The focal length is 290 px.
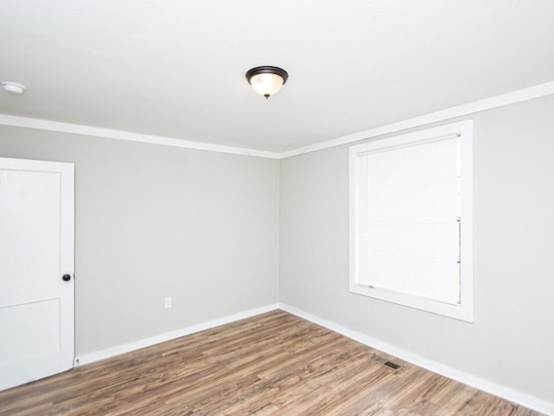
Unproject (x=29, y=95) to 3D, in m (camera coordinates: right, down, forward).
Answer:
(-2.05, -0.93, 2.47)

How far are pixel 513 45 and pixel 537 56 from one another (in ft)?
1.00

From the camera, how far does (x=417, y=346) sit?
121 inches

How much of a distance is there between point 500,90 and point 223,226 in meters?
3.50

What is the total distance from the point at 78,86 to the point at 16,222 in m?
1.55

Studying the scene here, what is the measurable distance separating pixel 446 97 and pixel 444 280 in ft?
5.67

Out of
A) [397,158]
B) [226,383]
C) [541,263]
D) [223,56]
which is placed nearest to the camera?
[223,56]

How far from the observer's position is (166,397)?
2588mm

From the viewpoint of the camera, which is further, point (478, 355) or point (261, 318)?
point (261, 318)

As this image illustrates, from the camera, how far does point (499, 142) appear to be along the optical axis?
2519 millimetres

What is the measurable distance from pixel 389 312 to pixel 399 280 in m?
0.39

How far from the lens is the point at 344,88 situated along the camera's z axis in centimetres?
232

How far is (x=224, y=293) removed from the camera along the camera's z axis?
4.31 meters

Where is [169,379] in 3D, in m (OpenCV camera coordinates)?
(-1.04, 1.67, 2.87)

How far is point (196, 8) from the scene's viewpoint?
1400 millimetres

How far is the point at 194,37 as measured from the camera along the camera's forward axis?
5.37ft

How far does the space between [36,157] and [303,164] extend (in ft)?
10.5

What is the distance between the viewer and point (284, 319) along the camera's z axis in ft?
14.5

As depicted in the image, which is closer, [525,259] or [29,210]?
[525,259]

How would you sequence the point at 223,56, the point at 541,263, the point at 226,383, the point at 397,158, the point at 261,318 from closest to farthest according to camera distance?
1. the point at 223,56
2. the point at 541,263
3. the point at 226,383
4. the point at 397,158
5. the point at 261,318

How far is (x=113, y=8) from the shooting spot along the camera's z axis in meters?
1.41

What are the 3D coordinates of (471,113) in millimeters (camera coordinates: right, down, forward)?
(1806, -874, 2680)

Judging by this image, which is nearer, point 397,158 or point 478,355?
point 478,355
